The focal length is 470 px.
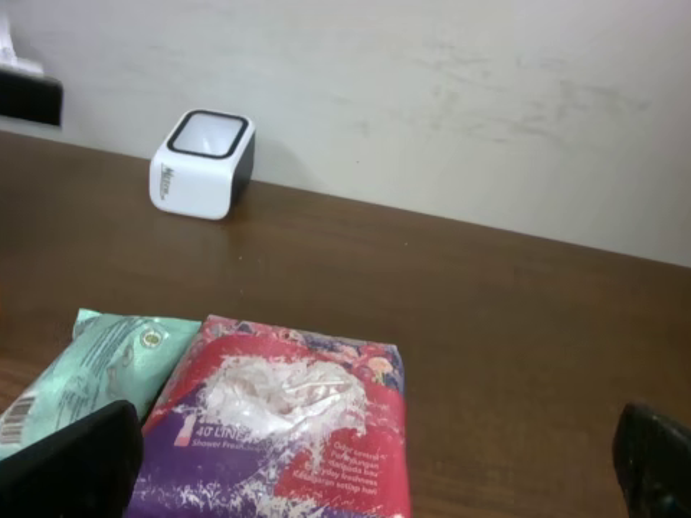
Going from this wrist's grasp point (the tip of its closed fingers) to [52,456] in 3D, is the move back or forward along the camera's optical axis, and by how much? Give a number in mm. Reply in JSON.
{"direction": "back", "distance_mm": 21}

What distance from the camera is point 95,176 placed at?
1.923ft

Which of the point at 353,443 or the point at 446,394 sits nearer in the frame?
the point at 353,443

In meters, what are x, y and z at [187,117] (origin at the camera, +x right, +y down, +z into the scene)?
(-0.184, -0.167, 0.558)

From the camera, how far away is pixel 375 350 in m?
0.29

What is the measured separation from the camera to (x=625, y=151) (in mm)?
546

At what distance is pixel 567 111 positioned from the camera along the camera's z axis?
53.4 cm

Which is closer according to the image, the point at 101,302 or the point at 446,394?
the point at 446,394

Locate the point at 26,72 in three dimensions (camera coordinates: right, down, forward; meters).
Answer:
(-0.160, -0.094, 0.243)

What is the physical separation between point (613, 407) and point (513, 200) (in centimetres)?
31.2

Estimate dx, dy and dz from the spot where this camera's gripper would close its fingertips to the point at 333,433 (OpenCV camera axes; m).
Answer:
(-0.011, 0.049, 0.128)

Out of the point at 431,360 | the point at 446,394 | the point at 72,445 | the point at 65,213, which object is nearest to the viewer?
the point at 72,445

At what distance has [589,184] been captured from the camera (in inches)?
22.51

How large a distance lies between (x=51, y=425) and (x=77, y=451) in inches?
7.78

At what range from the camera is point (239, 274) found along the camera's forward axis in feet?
1.46

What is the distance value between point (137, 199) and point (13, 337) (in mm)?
242

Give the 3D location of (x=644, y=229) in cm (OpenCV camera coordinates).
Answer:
(39.3, -3.9, 58.9)

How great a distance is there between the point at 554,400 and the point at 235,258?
0.31 m

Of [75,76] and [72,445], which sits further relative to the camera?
[75,76]

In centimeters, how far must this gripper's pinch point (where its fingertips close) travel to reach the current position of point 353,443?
13.7

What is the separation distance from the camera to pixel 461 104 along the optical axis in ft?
1.80

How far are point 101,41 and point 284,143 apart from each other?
0.26 metres

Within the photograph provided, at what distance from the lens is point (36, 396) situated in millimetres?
249

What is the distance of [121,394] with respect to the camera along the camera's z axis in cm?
26.7

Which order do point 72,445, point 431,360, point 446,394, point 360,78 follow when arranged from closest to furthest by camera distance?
point 72,445 < point 446,394 < point 431,360 < point 360,78

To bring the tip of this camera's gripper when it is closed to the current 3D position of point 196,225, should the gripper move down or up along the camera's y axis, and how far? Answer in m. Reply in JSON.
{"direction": "up", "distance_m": 0.071}

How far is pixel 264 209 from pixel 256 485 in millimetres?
404
